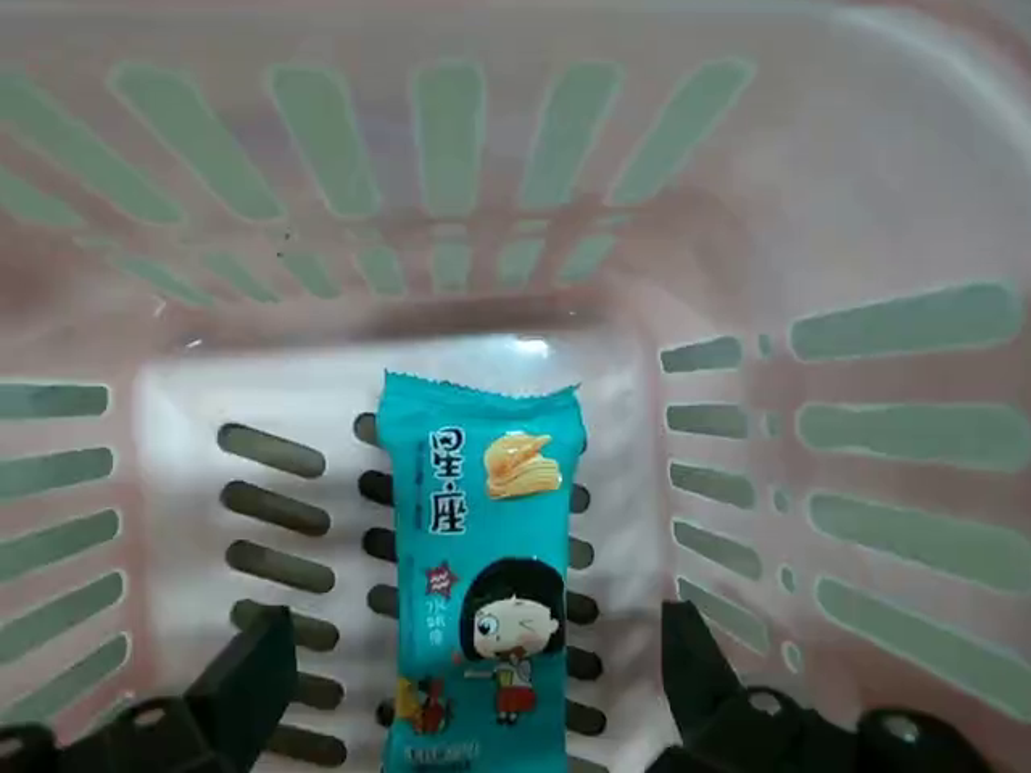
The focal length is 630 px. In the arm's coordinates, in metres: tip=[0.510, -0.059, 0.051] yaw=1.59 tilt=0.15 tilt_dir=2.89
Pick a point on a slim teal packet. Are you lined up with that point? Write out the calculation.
Slim teal packet: at (480, 582)
Where the gripper would land: (483, 600)
Error right in the image: about -0.001 m
Error up in the image: about 0.005 m
Image right, in the arm's axes = (cos(yaw), sin(yaw)) = (cos(1.59), sin(1.59)) = (-0.019, 1.000)
Image up, in the arm's axes = (-sin(yaw), cos(yaw)) = (-1.000, -0.019)
Move = error right * image right + error up * image up = -0.001 * (-0.019, 1.000) + 0.005 * (-1.000, -0.019) = (-0.005, -0.001) m
Target = tip + move = (0.510, -0.059) + (-0.005, -0.001) = (0.505, -0.060) m
Length of the move = sqrt((-0.005)^2 + (-0.001)^2) = 0.005 m
Lined up (within 0.02 m)? 0.005 < 0.02, so yes
